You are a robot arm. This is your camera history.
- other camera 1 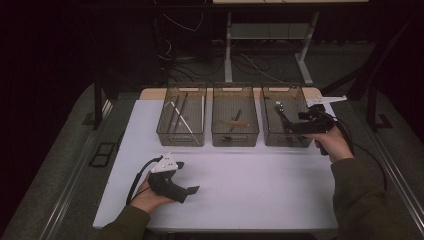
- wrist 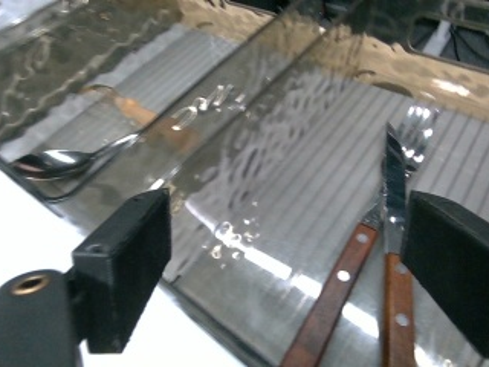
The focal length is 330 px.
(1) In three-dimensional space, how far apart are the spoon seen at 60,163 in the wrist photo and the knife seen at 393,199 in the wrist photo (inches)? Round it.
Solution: The spoon seen at 60,163 in the wrist photo and the knife seen at 393,199 in the wrist photo sit about 9 inches from each other.
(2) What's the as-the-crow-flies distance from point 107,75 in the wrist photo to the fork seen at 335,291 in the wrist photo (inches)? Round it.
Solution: Point 107,75 in the wrist photo and the fork seen at 335,291 in the wrist photo sit about 11 inches from each other.
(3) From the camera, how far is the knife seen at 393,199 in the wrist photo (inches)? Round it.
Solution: From the lens, the knife seen at 393,199 in the wrist photo is about 8 inches away.
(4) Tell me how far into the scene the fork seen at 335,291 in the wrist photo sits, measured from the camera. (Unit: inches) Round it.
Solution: The range from the camera to the fork seen at 335,291 in the wrist photo is 7 inches.
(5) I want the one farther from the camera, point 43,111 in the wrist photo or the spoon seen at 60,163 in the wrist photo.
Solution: Between point 43,111 in the wrist photo and the spoon seen at 60,163 in the wrist photo, the object deeper in the scene is point 43,111 in the wrist photo.
